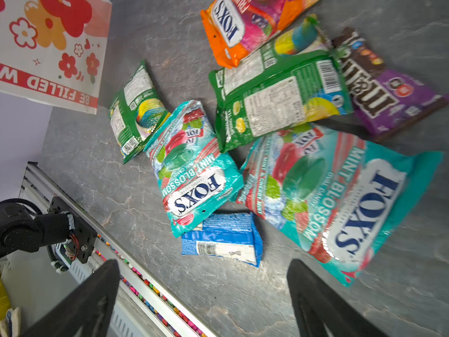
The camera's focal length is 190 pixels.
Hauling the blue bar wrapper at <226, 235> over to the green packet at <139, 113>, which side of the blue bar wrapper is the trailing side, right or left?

right

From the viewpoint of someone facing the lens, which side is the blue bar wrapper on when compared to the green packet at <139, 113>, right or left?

left

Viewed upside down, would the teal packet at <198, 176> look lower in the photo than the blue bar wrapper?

yes

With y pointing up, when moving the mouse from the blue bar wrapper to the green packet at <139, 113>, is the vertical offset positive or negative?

positive

